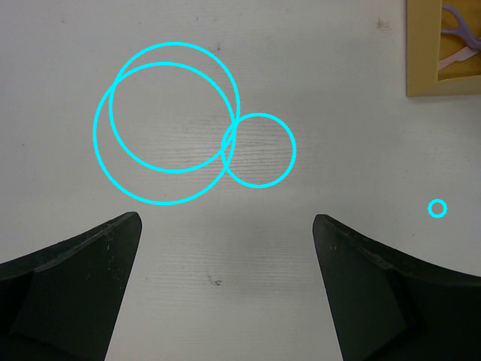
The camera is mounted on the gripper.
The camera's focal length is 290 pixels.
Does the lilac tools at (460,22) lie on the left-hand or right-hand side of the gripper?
right
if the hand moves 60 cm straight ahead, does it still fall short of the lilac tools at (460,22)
no
